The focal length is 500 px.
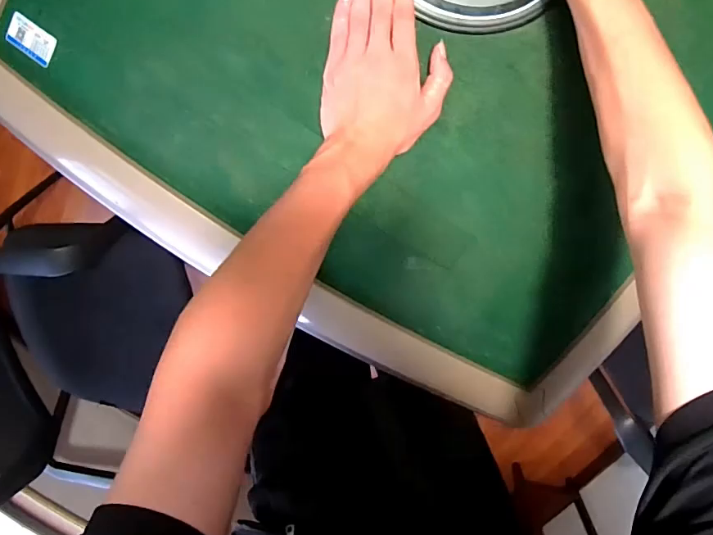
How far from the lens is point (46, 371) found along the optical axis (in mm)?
1051

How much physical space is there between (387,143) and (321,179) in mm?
80

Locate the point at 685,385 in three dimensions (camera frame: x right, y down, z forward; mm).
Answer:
(167, 70, 217)

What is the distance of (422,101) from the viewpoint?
1.424ft

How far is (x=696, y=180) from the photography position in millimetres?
259

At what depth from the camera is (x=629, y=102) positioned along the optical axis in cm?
29.4

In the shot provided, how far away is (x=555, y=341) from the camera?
59.2 cm

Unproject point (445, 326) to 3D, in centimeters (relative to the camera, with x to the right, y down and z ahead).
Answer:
(10.0, 6.9, 57.3)

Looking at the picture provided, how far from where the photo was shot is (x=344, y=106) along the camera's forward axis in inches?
17.12

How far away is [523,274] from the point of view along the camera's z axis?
541mm

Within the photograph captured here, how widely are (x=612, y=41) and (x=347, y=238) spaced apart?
1.070ft

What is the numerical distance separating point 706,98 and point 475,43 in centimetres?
28.5

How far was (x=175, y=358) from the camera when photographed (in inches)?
11.62

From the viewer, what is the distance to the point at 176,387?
0.28 meters

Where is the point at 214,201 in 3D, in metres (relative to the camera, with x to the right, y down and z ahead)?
(-0.148, -0.065, 0.506)
